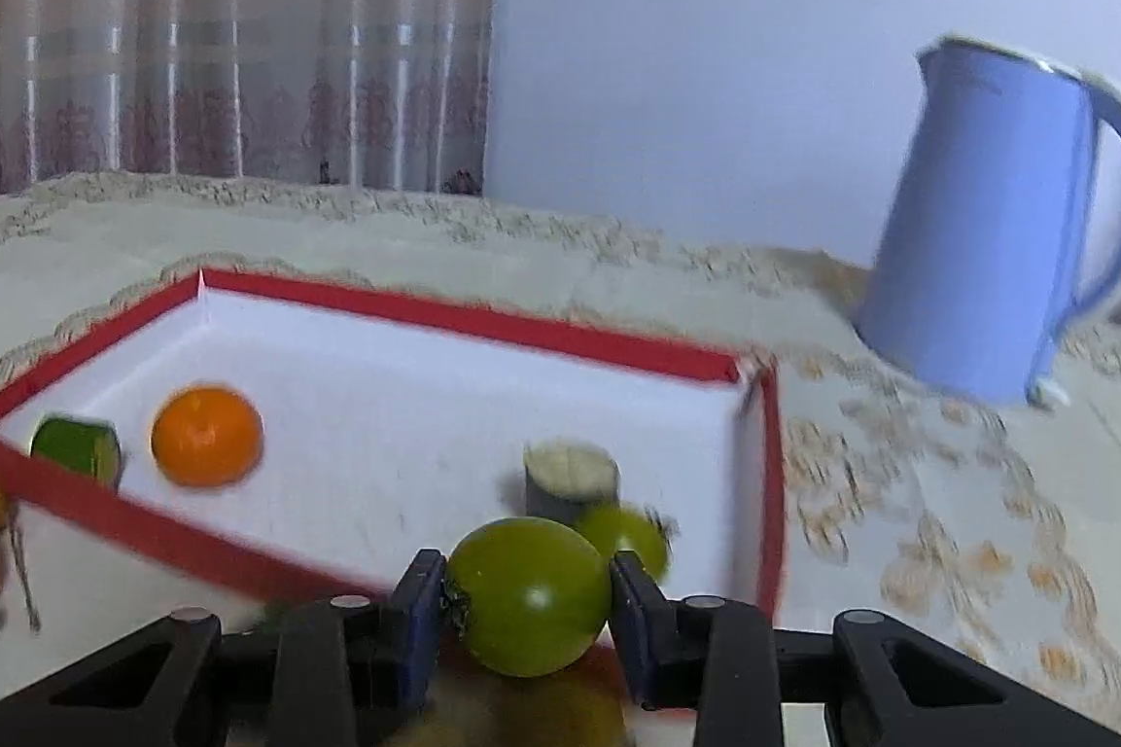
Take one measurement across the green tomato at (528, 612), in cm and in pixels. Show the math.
True size ~ 3.0 cm
Edge pixels: (528, 517), (528, 678)
Size in pixels = 678 - 517 = 161 px
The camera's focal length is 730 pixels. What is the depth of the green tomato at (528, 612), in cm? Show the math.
Depth = focal length * true size / size in pixels = 730 * 3.0 / 161 = 13.6 cm
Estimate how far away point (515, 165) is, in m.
1.367
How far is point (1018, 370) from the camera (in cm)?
40.2
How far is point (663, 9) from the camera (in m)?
1.073
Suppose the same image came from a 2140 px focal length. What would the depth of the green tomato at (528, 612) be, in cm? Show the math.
Depth = focal length * true size / size in pixels = 2140 * 3.0 / 161 = 39.9 cm
